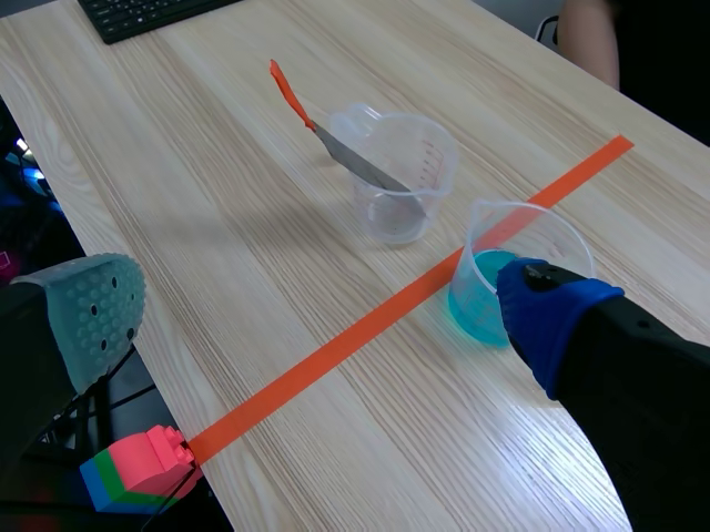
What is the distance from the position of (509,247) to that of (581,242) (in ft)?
0.189

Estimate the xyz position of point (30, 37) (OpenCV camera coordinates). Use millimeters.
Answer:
(-444, -305, 574)

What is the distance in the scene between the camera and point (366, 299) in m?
0.387

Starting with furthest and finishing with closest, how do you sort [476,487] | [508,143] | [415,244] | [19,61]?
1. [19,61]
2. [508,143]
3. [415,244]
4. [476,487]

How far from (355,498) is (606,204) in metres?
0.370

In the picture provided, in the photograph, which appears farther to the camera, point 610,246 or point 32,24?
point 32,24

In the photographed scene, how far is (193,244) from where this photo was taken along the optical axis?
0.415 metres

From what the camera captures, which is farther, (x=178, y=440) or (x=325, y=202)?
(x=325, y=202)

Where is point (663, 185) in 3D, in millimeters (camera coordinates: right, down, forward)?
(323, -84, 457)

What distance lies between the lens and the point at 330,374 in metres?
0.353

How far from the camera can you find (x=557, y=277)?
93 mm

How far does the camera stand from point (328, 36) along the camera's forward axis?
58.5 cm

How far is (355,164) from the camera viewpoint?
13.61 inches

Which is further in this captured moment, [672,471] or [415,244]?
[415,244]

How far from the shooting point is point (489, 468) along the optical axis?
31.9 cm

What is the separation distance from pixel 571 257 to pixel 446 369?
0.431ft

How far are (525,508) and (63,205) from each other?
499 millimetres

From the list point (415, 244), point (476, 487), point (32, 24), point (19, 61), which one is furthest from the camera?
point (32, 24)

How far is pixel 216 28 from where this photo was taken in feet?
1.940

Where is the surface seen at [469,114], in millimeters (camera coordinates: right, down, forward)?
(128, -176, 510)

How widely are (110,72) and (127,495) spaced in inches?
19.56

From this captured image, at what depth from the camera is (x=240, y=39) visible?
1.901ft

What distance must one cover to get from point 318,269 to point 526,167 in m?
0.253
